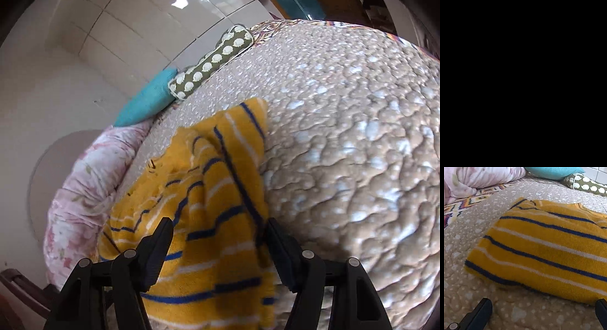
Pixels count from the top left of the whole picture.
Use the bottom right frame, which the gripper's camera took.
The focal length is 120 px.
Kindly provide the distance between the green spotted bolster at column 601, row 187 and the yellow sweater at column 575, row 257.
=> They're about 71.6 centimetres apart.
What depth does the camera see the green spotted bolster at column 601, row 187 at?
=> Roughly 57.9 centimetres from the viewpoint.
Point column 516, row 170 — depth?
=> Its depth is about 60.4 centimetres.
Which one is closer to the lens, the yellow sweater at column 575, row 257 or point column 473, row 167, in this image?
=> The yellow sweater at column 575, row 257 is nearer.
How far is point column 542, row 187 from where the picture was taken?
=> Around 53.8 centimetres.
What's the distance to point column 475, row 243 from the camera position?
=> 18.4 centimetres or so.
